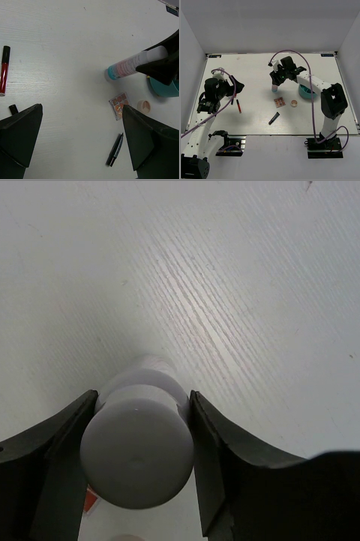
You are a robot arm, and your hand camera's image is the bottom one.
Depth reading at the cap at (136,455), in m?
0.086
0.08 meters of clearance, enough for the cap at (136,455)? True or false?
True.
